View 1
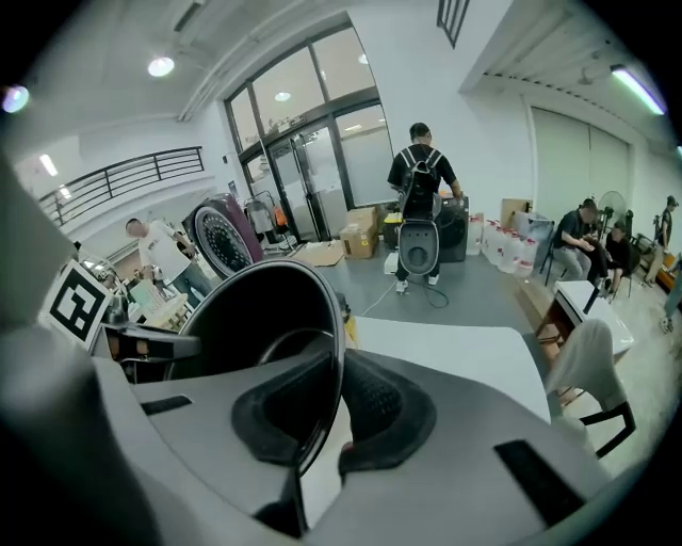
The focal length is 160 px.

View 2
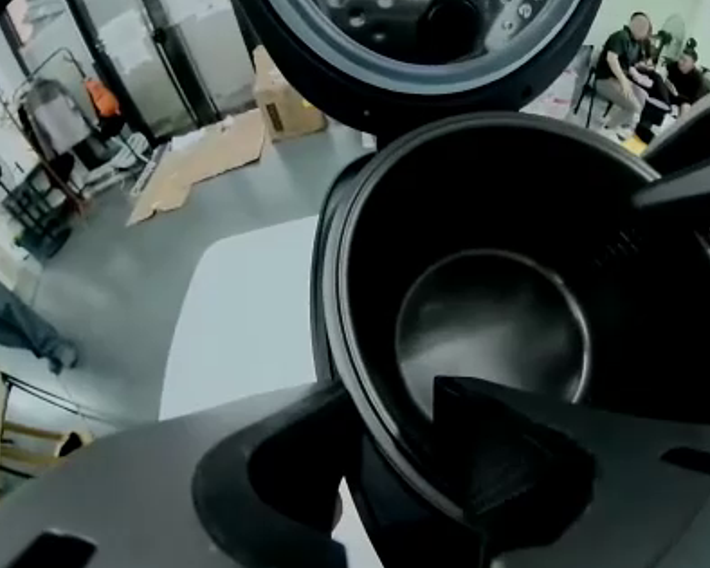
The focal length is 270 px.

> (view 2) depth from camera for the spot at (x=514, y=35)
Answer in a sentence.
From where the picture was taken, the spot at (x=514, y=35) is about 13 cm away.
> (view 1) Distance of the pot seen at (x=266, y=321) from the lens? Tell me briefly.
The pot seen at (x=266, y=321) sits 18 cm from the camera.
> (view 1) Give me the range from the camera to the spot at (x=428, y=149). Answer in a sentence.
The spot at (x=428, y=149) has a depth from the camera of 100 cm.
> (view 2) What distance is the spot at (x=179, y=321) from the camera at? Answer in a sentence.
Along the camera's viewing axis, the spot at (x=179, y=321) is 38 cm out.
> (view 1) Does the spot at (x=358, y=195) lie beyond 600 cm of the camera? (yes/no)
No.
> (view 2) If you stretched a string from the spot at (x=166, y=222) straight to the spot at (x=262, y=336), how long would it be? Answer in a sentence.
The direct distance between the spot at (x=166, y=222) and the spot at (x=262, y=336) works out to 204 cm.
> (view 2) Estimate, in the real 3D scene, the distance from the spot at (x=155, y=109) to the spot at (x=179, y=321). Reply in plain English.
Straight-line distance, the spot at (x=155, y=109) to the spot at (x=179, y=321): 319 cm.
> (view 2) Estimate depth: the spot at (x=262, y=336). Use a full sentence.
The distance from the camera to the spot at (x=262, y=336) comes out to 34 cm.
